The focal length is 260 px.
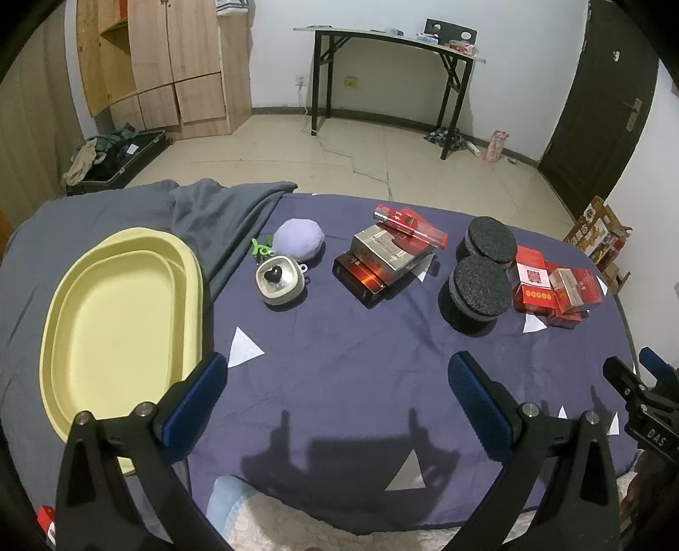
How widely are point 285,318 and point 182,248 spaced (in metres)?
0.136

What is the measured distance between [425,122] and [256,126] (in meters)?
1.225

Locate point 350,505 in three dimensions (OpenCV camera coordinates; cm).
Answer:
(1.1, 19.0, 16.2)

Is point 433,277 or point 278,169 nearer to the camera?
point 433,277

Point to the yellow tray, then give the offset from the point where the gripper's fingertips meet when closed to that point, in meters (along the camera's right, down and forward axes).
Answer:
[123, 321], offset (-0.252, 0.010, 0.096)

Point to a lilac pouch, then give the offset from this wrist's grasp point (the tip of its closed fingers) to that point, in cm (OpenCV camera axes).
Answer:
[299,241], offset (-3.9, -7.8, 13.3)

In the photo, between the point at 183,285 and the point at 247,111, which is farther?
the point at 247,111

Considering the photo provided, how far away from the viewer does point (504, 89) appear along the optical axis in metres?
1.205

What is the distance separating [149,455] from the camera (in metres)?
0.043

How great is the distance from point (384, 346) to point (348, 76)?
1.832m

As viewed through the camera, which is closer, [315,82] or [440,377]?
[440,377]

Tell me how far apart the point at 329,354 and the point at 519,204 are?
1615 mm

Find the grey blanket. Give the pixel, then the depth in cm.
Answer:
[221,211], 30.9 cm

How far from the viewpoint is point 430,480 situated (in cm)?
17.4

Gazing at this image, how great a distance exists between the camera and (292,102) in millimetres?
1554

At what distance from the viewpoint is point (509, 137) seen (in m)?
1.526

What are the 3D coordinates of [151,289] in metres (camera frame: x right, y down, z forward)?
(-0.219, 0.007, 0.248)

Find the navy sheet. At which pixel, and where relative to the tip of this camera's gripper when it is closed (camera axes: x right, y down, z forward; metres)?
[339, 381], offset (0.002, 0.053, 0.091)

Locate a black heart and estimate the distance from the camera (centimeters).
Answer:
[273, 273], 24.2 centimeters

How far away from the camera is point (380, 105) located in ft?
4.985

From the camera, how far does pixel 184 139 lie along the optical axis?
141.9 cm

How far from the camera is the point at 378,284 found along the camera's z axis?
0.246 m
